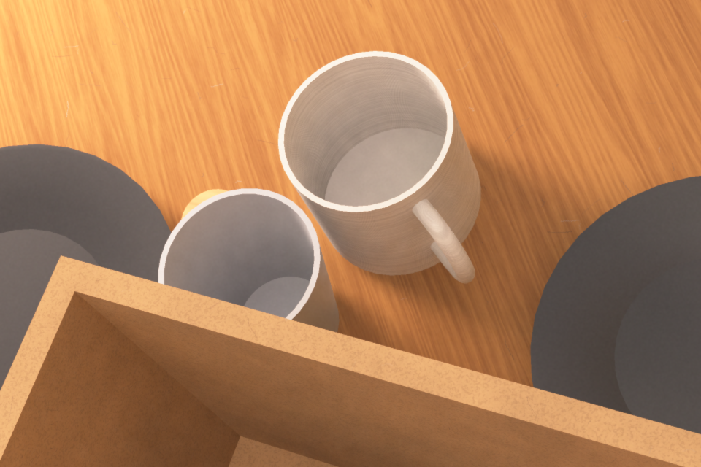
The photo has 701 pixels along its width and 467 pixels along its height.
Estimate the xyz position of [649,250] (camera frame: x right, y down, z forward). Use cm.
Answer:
(15.5, 0.9, 76.0)

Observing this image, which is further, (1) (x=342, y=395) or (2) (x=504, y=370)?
(2) (x=504, y=370)

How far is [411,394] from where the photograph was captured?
547mm

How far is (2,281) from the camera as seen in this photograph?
2.803ft

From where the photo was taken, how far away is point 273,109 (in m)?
0.861

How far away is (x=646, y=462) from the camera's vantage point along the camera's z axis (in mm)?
516

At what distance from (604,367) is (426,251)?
11.2cm

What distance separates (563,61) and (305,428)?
272 millimetres

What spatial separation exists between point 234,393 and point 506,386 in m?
0.182

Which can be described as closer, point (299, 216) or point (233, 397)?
point (233, 397)

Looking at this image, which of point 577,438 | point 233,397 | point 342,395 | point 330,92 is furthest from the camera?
point 330,92

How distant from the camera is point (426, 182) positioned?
2.364 ft

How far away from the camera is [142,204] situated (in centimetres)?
83.4

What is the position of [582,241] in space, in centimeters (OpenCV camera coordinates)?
(12.1, 0.4, 76.4)

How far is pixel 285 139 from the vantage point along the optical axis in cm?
75.4

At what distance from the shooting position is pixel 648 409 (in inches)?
28.82

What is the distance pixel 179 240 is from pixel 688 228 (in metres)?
0.263
